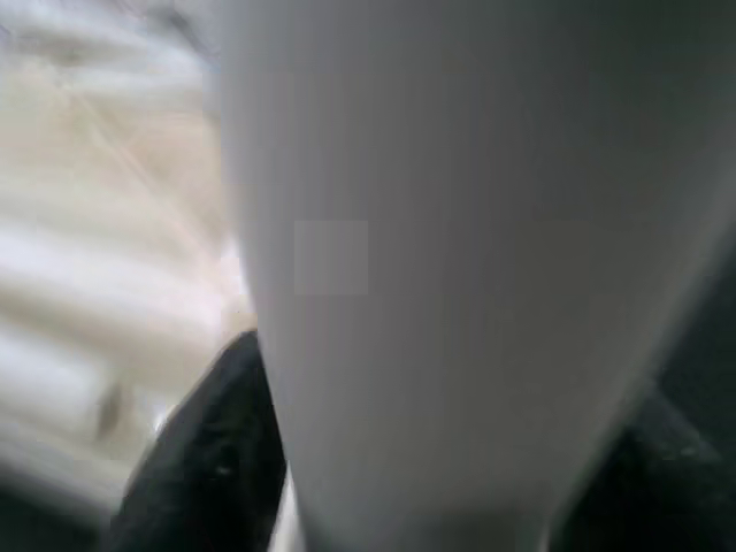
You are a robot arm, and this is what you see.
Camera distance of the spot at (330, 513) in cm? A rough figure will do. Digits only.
6
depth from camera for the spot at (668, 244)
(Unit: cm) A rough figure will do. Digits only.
6
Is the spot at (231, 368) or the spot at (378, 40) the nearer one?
spot at (378, 40)
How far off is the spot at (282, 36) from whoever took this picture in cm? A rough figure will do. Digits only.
5
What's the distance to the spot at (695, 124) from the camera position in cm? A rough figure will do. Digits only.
5
